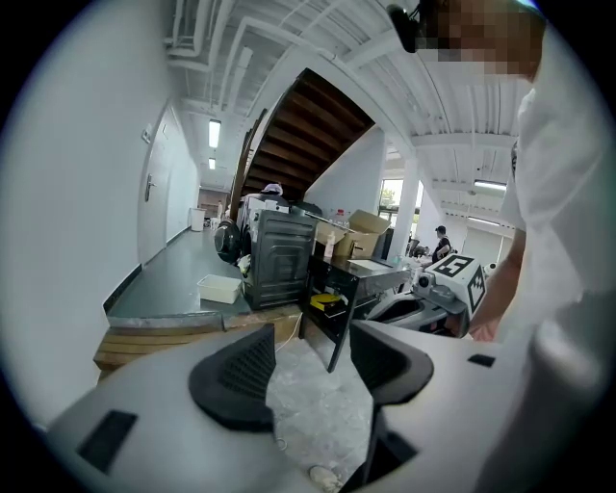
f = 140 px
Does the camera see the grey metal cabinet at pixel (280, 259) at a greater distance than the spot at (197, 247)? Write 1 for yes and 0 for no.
0
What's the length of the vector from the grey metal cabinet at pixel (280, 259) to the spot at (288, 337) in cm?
~77.4 centimetres
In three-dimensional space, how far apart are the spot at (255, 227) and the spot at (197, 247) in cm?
~235.8 centimetres
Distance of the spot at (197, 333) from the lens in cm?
~84.1 centimetres
